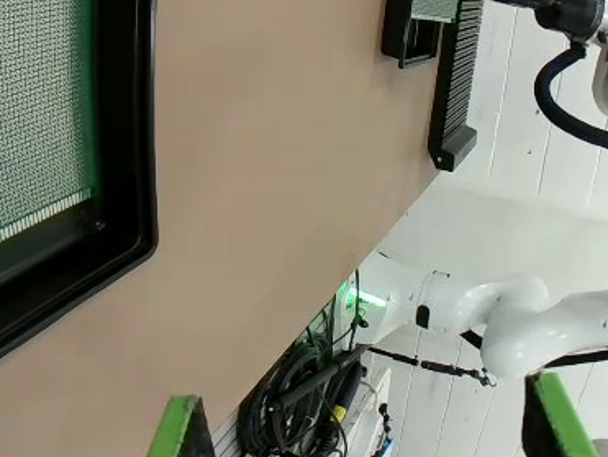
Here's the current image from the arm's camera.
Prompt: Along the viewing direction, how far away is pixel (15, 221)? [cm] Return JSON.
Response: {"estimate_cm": 24.7}

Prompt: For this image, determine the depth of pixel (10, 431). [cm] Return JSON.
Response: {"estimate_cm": 26.4}

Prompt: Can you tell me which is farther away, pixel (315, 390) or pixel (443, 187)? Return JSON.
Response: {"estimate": "pixel (443, 187)"}

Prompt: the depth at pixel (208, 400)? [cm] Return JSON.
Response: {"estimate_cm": 45.2}

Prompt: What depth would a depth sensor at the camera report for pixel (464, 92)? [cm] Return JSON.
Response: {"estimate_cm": 96.1}

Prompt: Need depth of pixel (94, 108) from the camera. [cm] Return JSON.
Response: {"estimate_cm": 27.5}

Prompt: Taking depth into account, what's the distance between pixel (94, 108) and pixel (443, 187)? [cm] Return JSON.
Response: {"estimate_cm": 197.2}

